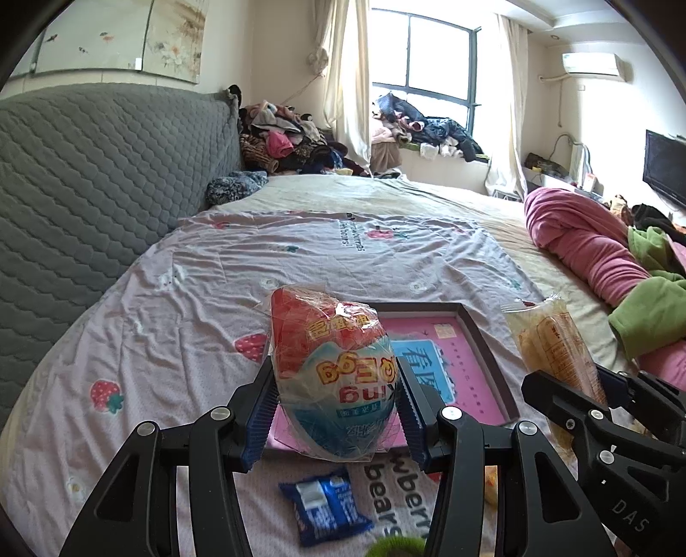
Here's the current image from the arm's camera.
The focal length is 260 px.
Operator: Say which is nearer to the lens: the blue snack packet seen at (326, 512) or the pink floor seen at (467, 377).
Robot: the blue snack packet
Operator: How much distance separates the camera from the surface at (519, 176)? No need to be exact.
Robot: about 207 centimetres
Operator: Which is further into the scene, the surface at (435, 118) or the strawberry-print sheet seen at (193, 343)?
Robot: the surface at (435, 118)
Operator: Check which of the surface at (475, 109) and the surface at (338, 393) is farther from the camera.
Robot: the surface at (475, 109)
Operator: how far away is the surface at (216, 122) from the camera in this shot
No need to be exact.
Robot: about 105 centimetres
